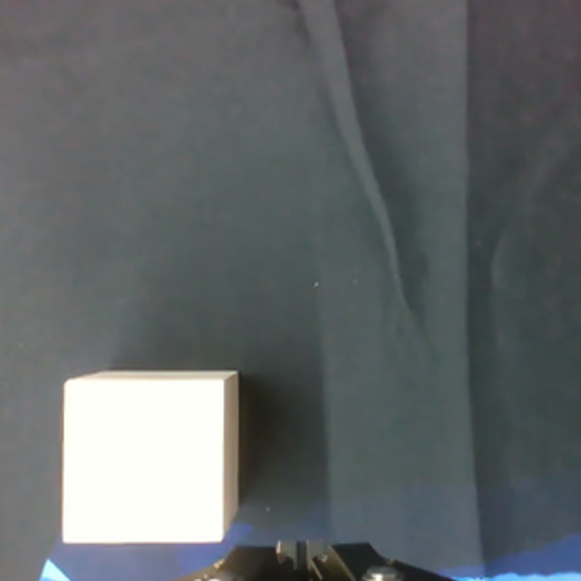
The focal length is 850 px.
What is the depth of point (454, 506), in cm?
36.8
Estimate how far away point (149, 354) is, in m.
0.369
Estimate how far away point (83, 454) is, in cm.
31.1
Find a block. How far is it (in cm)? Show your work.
Position in the image: (147, 420)
Endpoints: (150, 373), (150, 542)
Size in pixels = 542 - 373 = 169 px
Physical size: about 6.2 cm
Distance = focal length * physical size / size in pixels = 850 * 6.2 / 169 = 31.2 cm
